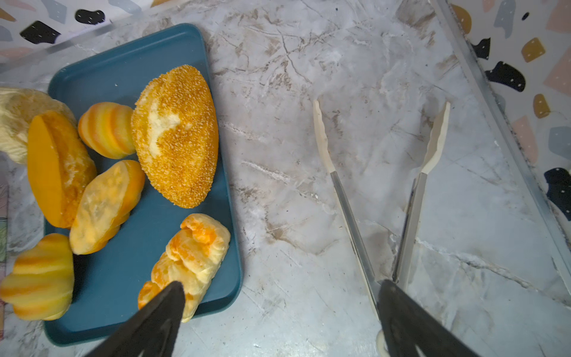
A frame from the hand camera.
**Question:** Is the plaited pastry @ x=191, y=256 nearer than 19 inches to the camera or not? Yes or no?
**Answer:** yes

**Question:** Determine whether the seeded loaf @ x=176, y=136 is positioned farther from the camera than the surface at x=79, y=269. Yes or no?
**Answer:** no

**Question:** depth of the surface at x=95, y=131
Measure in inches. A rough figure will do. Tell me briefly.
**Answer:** Roughly 10 inches from the viewpoint.

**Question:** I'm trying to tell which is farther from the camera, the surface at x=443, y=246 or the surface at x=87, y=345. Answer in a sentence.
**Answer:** The surface at x=87, y=345 is farther.

